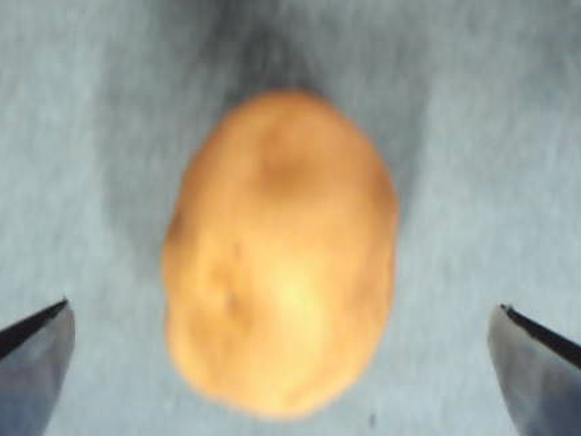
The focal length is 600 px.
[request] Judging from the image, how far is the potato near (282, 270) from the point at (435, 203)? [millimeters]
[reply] Approximately 81 mm
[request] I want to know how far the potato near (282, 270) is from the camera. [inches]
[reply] Approximately 5.5 in
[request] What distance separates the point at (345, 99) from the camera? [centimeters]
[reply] Approximately 18.5 cm
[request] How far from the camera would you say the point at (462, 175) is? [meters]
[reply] Approximately 0.198 m
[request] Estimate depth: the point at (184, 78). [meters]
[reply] Approximately 0.180 m
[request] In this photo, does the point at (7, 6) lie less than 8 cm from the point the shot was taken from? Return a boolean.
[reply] False
